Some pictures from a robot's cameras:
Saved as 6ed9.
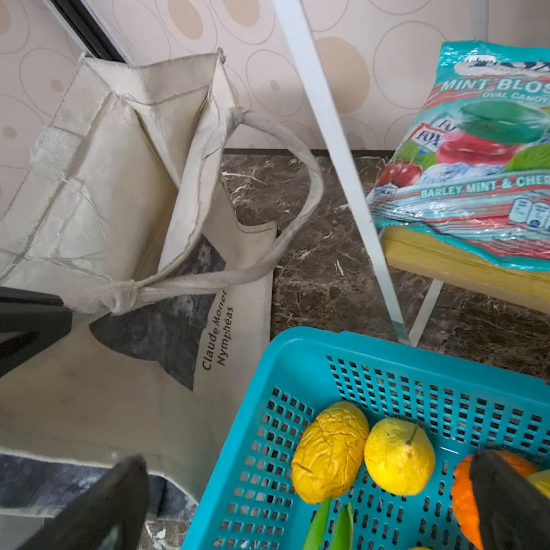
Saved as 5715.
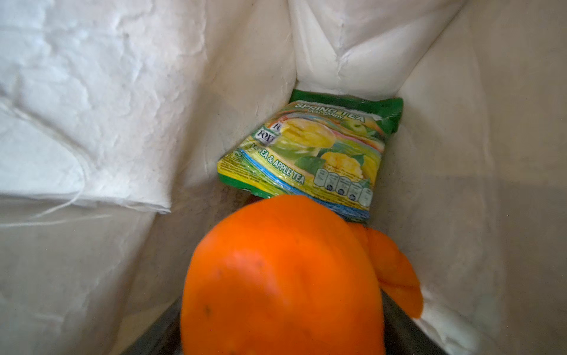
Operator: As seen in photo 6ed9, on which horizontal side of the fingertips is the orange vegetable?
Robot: Right
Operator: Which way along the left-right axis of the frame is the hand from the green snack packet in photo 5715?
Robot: Left
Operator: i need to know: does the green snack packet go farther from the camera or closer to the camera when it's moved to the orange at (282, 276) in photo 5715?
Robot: Closer
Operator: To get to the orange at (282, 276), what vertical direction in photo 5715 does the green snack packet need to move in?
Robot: Down
